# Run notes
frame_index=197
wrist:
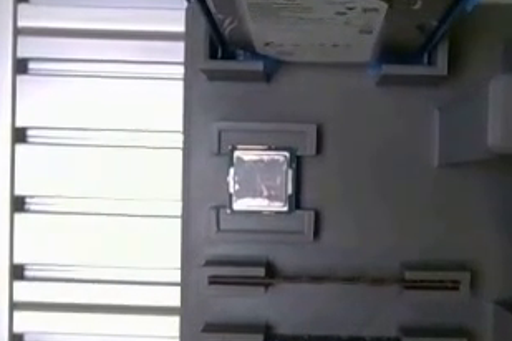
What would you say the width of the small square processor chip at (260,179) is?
The true width of the small square processor chip at (260,179) is 36 mm.
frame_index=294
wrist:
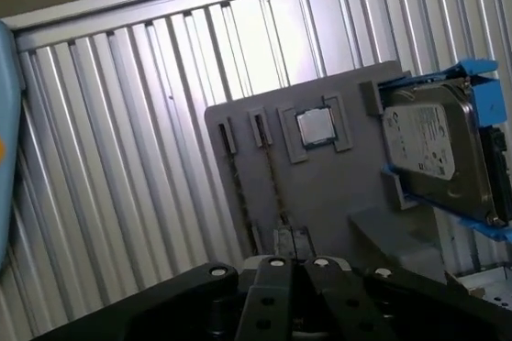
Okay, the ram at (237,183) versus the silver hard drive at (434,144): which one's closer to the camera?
When the ram at (237,183) and the silver hard drive at (434,144) are compared by distance to the camera, the closer is the silver hard drive.
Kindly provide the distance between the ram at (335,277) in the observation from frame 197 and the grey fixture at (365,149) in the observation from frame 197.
The grey fixture at (365,149) in the observation from frame 197 lies at a distance from the ram at (335,277) in the observation from frame 197 of about 73 mm.
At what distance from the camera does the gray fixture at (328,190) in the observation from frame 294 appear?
The gray fixture at (328,190) in the observation from frame 294 has a depth from the camera of 372 mm.
